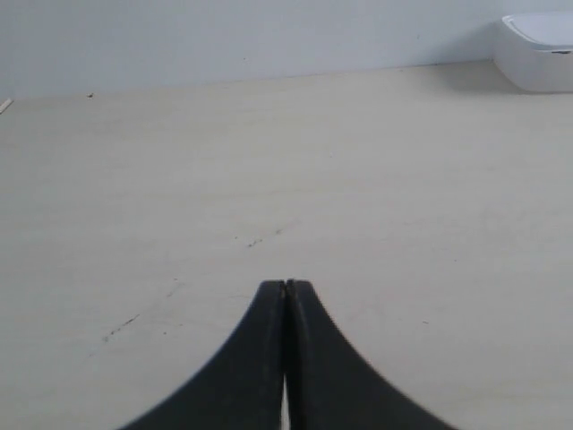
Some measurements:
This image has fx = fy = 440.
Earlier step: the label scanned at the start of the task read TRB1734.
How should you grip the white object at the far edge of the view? Gently, by its sides
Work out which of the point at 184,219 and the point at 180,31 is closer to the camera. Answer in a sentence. The point at 184,219 is closer.
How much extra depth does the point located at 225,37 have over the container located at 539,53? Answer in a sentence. It's 8.3 cm deeper.
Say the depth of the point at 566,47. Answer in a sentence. Its depth is about 53.2 cm.
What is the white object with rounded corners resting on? The pale, scuffed surface
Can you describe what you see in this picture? A dark, pointed gripper reaches over a mostly empty, pale surface with dark scuff marks, and a white object with rounded corners sits at the top right.
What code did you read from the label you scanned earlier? The label I scanned read TRB1734.
